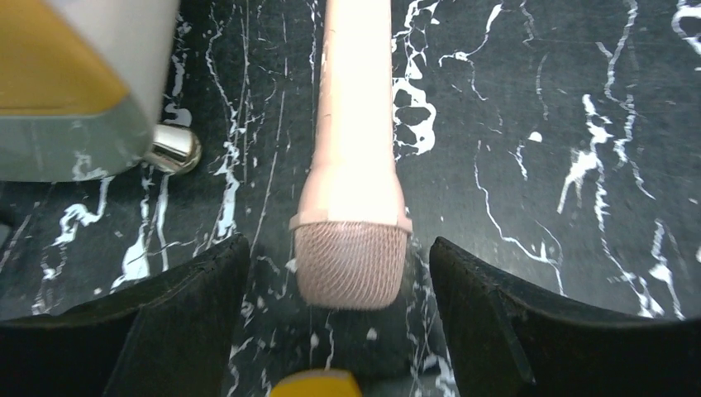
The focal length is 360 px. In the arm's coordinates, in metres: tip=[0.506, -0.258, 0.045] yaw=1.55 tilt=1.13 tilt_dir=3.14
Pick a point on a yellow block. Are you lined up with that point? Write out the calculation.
Yellow block: at (317, 382)
Spot straight below the gripper: (338, 244)
Offset right in the picture: about -0.009 m
Offset up in the picture: about -0.055 m
Picture right, in the arm's axes = (cos(yaw), sin(yaw)) = (cos(1.55), sin(1.55)) = (0.021, 1.000)
Picture up, in the arm's axes = (-sin(yaw), cos(yaw)) = (-1.000, 0.021)
Move = offset right * picture right + offset up * picture up = -0.009 * (0.021, 1.000) + (-0.055) * (-1.000, 0.021) = (0.055, -0.010) m
Target = tip + move = (0.506, -0.258) + (0.055, -0.010) = (0.561, -0.268) m
Length of the move = sqrt(0.055^2 + (-0.010)^2) = 0.056 m
Lined up (within 0.02 m)? 0.056 >= 0.02, so no
